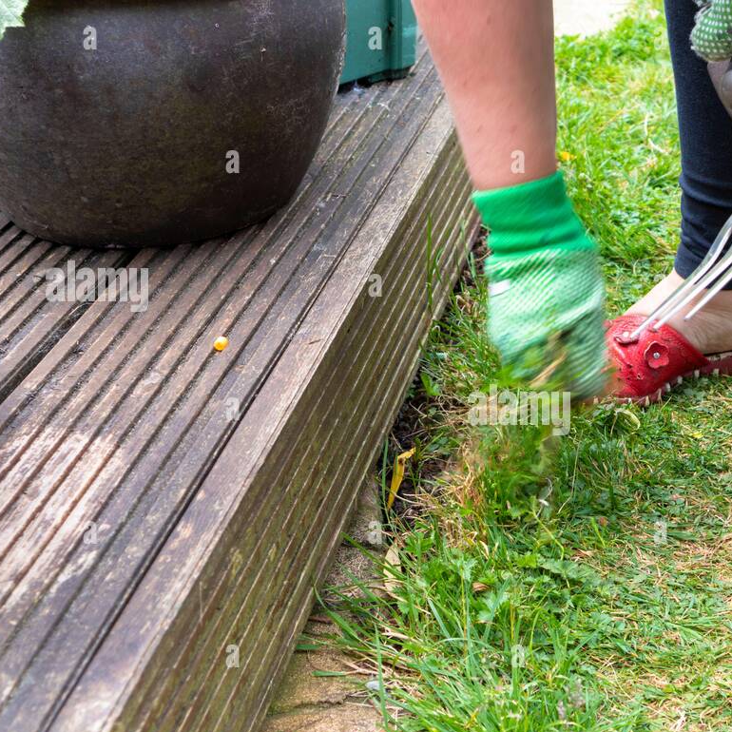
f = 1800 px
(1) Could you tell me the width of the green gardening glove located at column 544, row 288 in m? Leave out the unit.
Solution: 0.09
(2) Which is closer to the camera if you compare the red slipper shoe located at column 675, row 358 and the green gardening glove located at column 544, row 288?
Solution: green gardening glove
